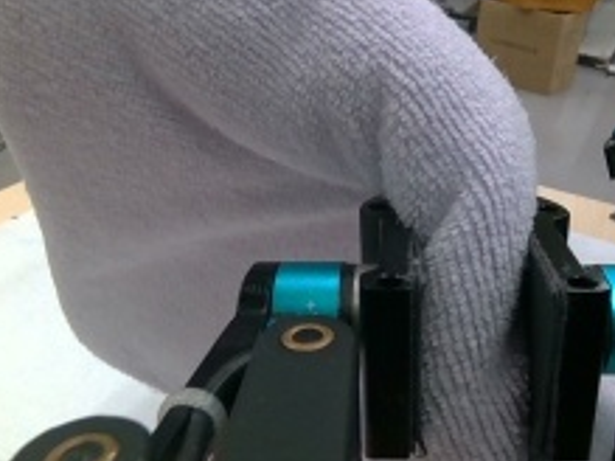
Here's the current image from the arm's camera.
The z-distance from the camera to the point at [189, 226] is 5.2 in.
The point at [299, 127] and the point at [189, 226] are 1.9 in apart.
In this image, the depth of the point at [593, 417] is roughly 3.0 in.
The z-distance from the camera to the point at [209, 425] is 2.6 in.
